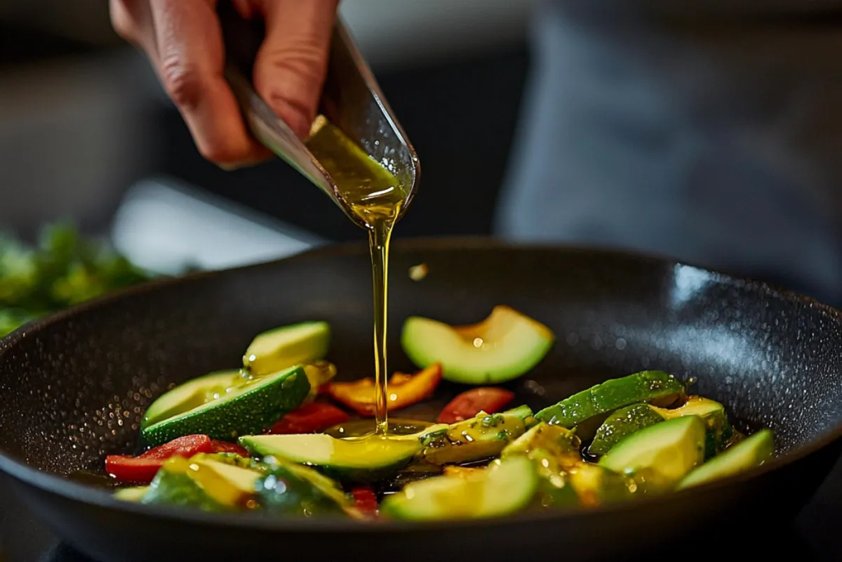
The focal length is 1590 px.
Is the distance from the camera to the avocado slice at <339, 453> greater than the distance to pixel <808, 112>? Answer yes or no. Answer: no
Distance of the red bell pepper slice at <395, 390> from camera < 200 centimetres? Answer yes or no. Answer: yes
Compared to pixel <290, 27>, how much farther from the lens is pixel <784, 200>? A rough figure will do. Write numbers in words. Answer: sixteen centimetres
Is pixel <263, 107> out past 34 centimetres from the camera? Answer yes or no. Answer: yes
Report the point-to-point distance between the avocado slice at <339, 453> and pixel <784, 200>. A rough figure will do. Write numbers in words. Answer: thirty-five centimetres
